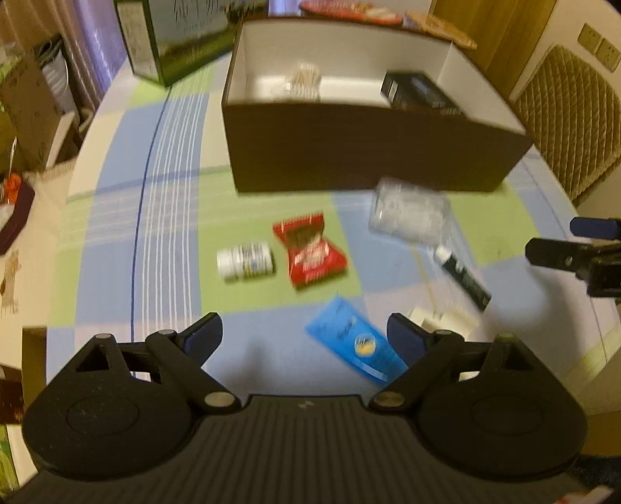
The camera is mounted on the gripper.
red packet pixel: (309, 252)
